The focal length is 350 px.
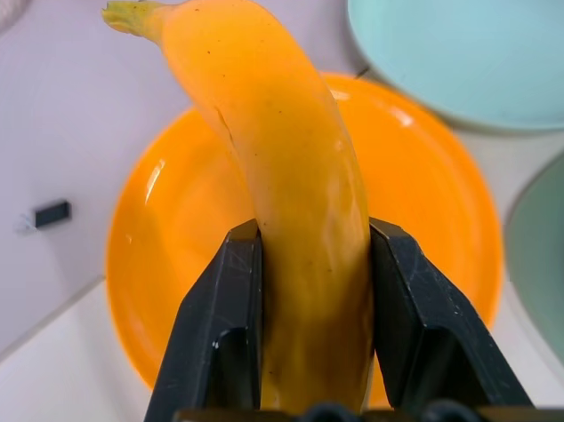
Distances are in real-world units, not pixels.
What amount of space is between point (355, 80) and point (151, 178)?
136 millimetres

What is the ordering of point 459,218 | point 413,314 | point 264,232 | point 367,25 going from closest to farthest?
point 413,314 → point 264,232 → point 459,218 → point 367,25

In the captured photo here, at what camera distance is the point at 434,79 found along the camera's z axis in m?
0.22

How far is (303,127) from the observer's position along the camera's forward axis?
0.278 ft

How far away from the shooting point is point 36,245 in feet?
0.77

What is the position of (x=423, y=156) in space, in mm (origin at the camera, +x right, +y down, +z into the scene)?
(78, -30, 194)

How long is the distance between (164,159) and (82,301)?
0.10 metres

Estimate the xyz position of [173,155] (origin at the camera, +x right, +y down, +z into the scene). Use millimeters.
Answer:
(-67, -35, 217)

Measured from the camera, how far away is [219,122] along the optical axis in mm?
93

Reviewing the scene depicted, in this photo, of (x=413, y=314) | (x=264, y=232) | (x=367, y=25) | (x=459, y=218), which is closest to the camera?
(x=413, y=314)

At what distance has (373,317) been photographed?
82 millimetres

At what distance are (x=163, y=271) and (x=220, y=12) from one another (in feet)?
0.47

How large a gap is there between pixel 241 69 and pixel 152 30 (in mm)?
42

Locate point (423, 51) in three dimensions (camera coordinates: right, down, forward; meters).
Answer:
(0.092, -0.105, 0.229)

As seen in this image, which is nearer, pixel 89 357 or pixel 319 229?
pixel 319 229

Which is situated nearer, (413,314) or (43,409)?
(413,314)

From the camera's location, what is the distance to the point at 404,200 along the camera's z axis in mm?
192

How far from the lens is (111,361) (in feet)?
0.64

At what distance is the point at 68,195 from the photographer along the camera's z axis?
245 mm

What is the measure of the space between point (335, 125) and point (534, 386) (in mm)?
159

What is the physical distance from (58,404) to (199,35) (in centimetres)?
21.2

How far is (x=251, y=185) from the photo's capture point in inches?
3.47

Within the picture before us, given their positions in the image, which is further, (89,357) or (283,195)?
(89,357)
